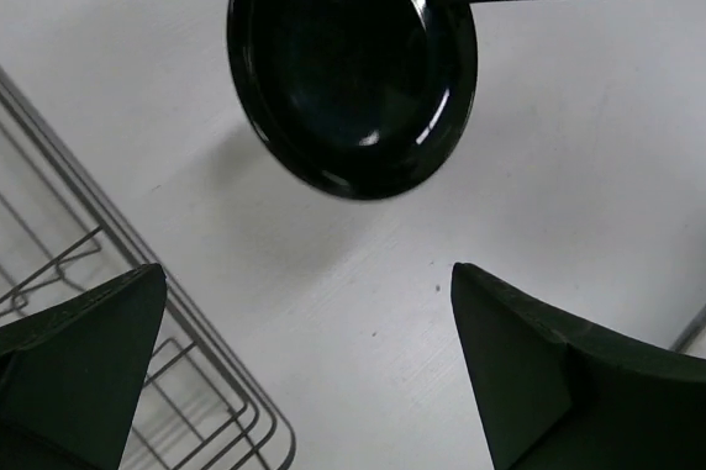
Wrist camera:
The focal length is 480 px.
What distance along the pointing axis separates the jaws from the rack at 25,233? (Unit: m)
0.136 m
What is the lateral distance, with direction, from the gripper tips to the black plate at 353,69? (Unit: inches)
0.9 in right
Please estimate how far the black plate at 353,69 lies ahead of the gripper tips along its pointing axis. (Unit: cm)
14.2 cm
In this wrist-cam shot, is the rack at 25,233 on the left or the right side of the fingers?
left
